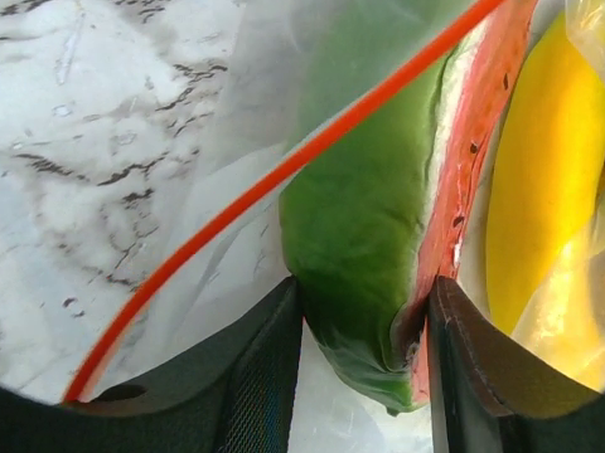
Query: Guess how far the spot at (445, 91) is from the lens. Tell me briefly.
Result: Around 11.8 cm.
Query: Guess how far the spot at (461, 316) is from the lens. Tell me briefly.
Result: Around 10.7 cm.
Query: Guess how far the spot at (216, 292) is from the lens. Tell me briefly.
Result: Around 16.1 cm.
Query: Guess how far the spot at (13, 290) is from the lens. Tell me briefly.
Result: Around 14.0 cm.
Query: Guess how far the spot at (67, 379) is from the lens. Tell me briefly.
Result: Around 15.2 cm.
